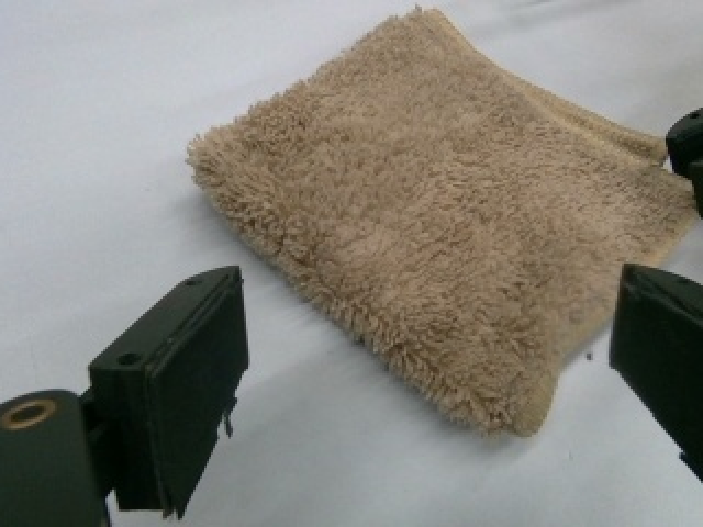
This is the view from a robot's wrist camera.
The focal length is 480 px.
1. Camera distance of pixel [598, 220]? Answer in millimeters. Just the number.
151
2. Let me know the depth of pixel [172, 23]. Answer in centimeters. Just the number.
20.9
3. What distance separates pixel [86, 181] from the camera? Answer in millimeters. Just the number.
162
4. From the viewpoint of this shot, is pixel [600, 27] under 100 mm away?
no
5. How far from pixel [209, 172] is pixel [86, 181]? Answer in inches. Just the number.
1.8
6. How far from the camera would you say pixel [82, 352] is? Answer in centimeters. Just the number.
13.3
